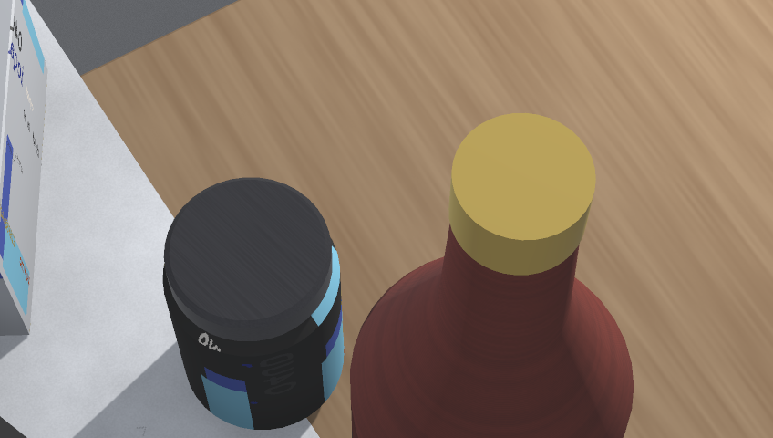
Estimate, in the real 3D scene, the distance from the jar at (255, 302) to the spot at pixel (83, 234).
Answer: 14.6 cm
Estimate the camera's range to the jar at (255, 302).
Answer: 56.5 cm
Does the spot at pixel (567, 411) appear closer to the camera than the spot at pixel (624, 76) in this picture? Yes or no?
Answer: yes
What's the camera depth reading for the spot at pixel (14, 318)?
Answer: 65.1 cm
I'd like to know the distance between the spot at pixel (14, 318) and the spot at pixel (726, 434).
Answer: 27.3 cm
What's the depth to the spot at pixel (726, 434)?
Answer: 65.1 cm
